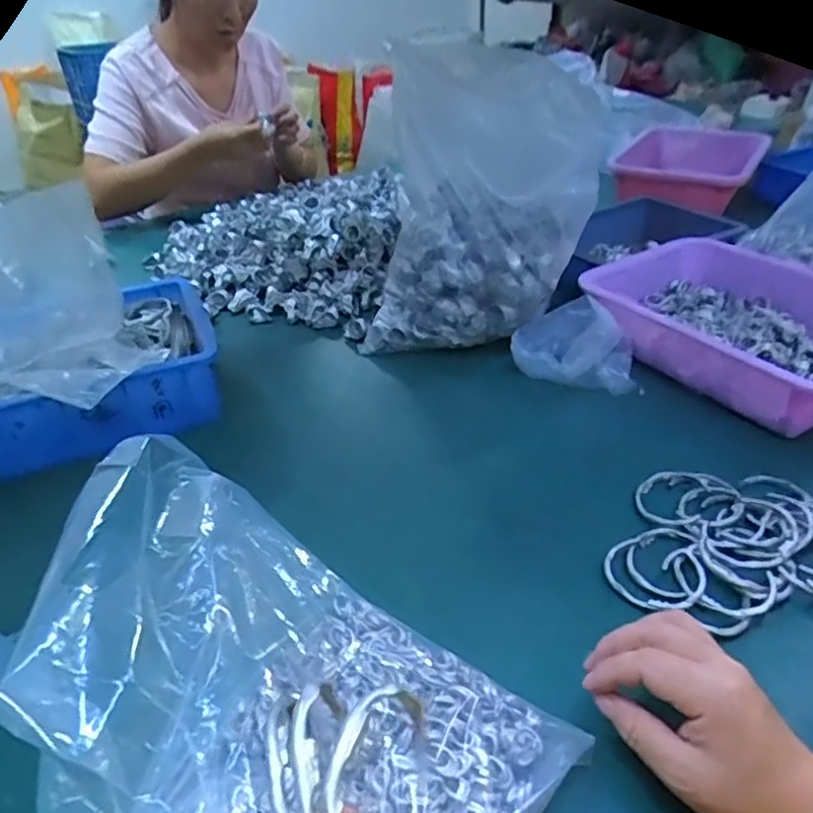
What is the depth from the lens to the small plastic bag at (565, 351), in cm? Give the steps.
Edges: (510, 347), (630, 347)
Actual span parallel to the image plane ≈ 13.1 cm
Span in pixels = 630 - 510 = 120 px
Focal length ≈ 620 px
Distance from the camera = focal length * actual span / span in pixels = 620 * 13.1 / 120 = 67.7 cm
